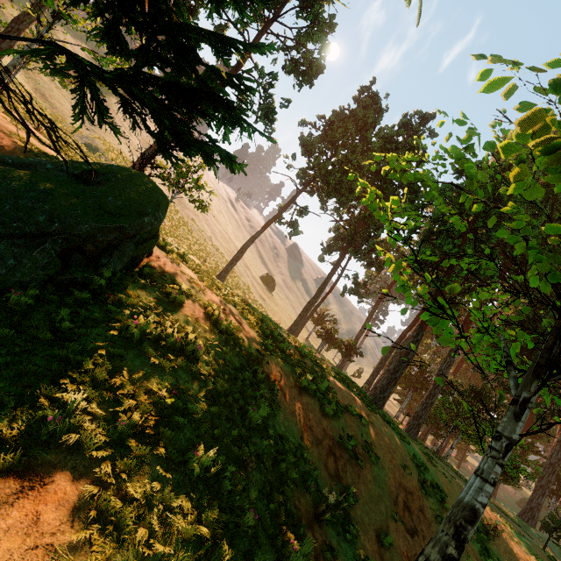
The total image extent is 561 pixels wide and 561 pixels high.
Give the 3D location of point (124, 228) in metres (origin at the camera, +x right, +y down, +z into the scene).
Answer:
(-3.84, -1.29, 6.93)

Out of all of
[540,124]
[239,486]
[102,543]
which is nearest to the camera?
[102,543]

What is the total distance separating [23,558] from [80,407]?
1869mm

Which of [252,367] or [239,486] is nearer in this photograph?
[239,486]

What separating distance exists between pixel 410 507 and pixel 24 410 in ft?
42.5

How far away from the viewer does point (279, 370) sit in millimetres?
10258

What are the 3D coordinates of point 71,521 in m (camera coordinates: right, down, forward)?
(-2.40, 2.77, 3.22)

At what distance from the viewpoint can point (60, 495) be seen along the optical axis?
11.1 feet

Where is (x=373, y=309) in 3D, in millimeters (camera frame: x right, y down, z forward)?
(14259, 4485, 42844)

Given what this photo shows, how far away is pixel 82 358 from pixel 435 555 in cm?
674

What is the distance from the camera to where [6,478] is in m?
3.31

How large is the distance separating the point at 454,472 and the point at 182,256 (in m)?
27.1

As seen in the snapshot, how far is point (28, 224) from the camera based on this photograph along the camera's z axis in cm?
584

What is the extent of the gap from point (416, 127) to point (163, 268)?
34.1 m

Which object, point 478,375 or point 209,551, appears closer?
point 209,551

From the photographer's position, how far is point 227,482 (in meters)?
4.83

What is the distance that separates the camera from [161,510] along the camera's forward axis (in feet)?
12.5

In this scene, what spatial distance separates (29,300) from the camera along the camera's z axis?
545cm

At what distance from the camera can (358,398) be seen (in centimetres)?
1464

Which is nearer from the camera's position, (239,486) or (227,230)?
(239,486)

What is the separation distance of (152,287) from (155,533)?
571cm

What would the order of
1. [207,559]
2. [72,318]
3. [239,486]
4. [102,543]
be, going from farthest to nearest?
[72,318], [239,486], [207,559], [102,543]

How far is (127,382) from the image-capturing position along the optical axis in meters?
5.05
